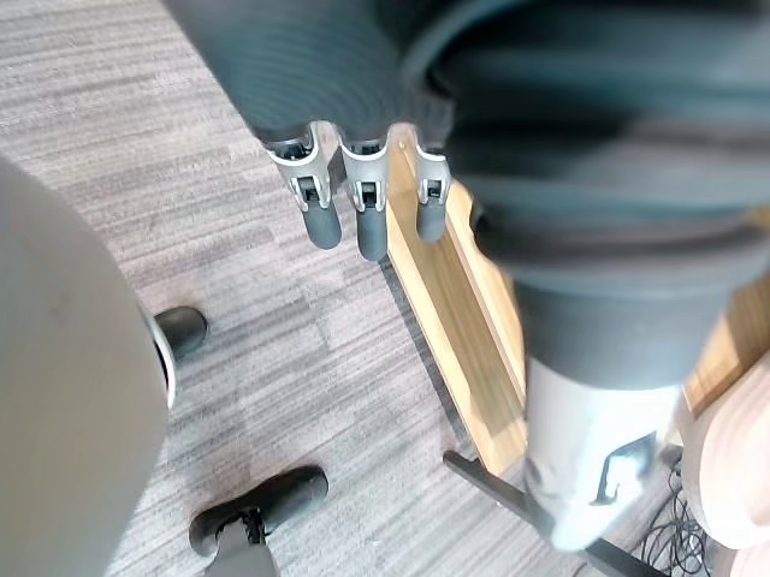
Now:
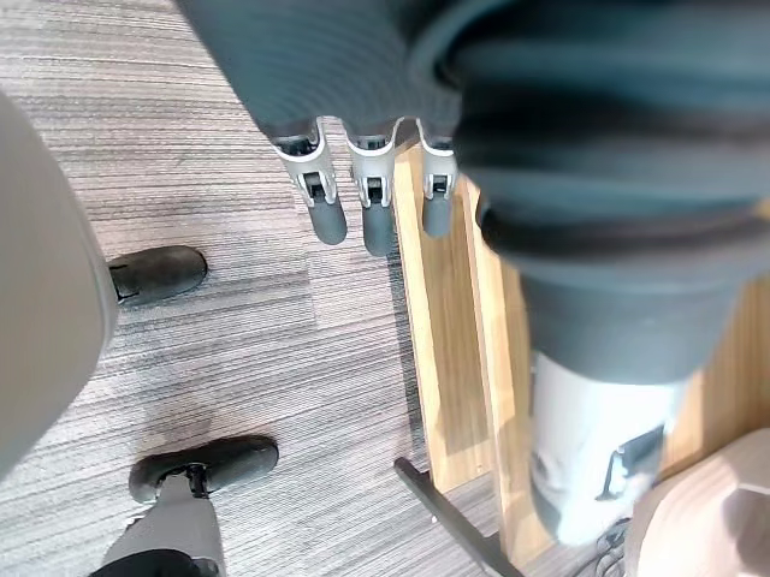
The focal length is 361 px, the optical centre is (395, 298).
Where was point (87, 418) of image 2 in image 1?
hidden
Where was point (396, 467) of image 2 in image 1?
[445, 461]
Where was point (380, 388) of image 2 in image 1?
[408, 390]
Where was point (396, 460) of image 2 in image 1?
[444, 455]
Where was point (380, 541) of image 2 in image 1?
[451, 537]
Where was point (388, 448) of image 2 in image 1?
[432, 446]
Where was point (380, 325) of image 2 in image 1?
[390, 329]
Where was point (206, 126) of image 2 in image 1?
[167, 186]
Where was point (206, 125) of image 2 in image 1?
[166, 185]
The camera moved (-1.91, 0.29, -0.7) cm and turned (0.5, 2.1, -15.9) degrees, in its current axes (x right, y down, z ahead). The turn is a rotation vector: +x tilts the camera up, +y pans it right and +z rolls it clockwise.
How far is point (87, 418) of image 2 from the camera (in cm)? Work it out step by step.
In image 1: hidden, so can't triangulate
Estimated depth ~ 45.9 cm
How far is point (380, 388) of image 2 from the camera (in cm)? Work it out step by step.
In image 1: (408, 390)
Lens distortion: small
Corrected for the turn = (408, 390) rotated by (-0.5, -2.1, 15.9) degrees = (369, 392)
Disparity in x = 369 - 380 = -11 px
Pixels from centre = 369 - 395 = -26 px
Depth = (focal length * move right - pixels from centre * move ahead) / disparity = (361 * (-1.91) - (-26) * (-0.7)) / (-11) = (-689.51 - 18.2) / (-11) = -707.71 / (-11) = 64.3 cm
